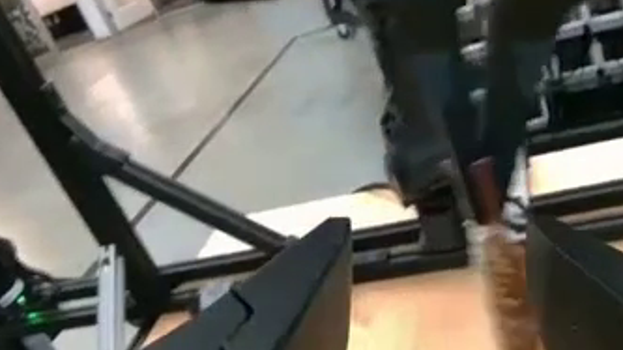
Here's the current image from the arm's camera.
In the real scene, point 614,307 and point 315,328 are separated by 36mm, point to point.
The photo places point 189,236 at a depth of 2427mm.
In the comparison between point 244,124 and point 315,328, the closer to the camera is point 315,328.
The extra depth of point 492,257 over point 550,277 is 75mm.
